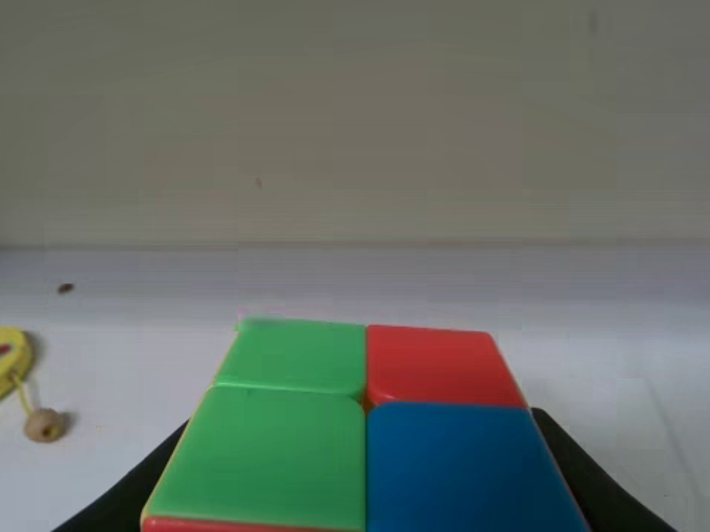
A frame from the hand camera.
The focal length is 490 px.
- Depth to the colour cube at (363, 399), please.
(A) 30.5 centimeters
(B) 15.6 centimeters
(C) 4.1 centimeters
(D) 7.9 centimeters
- (D)
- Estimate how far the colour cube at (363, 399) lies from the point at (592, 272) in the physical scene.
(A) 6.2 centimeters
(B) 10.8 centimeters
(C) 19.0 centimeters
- (C)
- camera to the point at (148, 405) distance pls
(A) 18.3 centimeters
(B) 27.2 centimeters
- (A)
